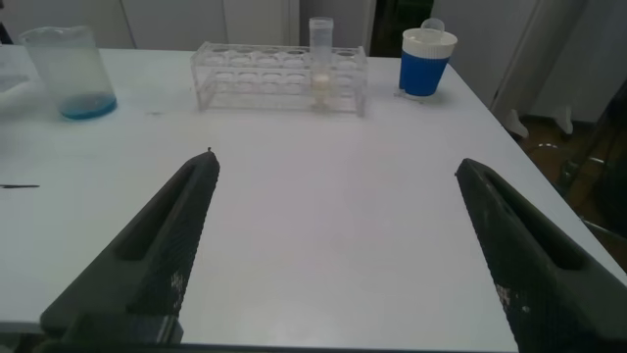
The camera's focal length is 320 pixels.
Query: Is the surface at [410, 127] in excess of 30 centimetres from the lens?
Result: yes
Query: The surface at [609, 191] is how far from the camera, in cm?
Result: 122.9
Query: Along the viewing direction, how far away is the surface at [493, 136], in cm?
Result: 42.3
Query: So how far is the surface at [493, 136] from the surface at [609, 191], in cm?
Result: 123.1
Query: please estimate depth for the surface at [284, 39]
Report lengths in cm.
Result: 105.0
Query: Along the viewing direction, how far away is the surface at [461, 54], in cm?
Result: 145.1
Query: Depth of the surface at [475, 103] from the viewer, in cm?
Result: 49.4
